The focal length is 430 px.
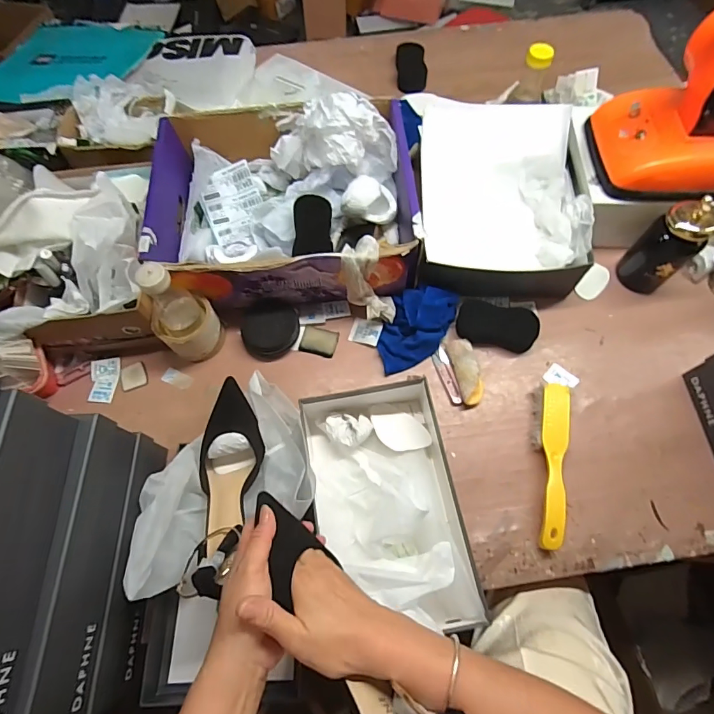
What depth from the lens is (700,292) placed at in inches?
28.67

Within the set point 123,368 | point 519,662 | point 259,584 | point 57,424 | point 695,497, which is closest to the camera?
point 259,584

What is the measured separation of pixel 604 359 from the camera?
2.269 ft

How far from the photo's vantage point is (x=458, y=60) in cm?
103.9

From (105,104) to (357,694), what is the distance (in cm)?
97.6

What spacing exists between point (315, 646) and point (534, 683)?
161 millimetres

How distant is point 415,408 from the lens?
64.8 cm

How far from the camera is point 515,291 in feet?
2.445

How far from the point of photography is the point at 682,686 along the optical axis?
97.4 cm

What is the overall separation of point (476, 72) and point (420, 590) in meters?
1.122

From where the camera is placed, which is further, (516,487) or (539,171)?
(539,171)

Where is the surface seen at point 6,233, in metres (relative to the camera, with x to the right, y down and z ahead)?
(-0.507, -0.179, 0.620)

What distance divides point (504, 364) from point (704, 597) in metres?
0.913

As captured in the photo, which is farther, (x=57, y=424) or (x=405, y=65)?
(x=405, y=65)

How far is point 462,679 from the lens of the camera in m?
0.306

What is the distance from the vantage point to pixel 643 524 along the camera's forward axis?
0.586 meters

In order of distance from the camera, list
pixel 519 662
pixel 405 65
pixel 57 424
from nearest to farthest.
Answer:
pixel 57 424 < pixel 519 662 < pixel 405 65

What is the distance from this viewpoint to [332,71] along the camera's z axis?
0.986 meters

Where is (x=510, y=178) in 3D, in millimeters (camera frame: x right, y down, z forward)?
(266, -309, 744)

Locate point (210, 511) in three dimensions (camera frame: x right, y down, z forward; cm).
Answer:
(-18.6, 19.7, 54.5)

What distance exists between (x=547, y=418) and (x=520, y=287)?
0.789 feet

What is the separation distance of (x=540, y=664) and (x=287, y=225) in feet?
2.221

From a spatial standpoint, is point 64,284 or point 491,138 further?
point 491,138
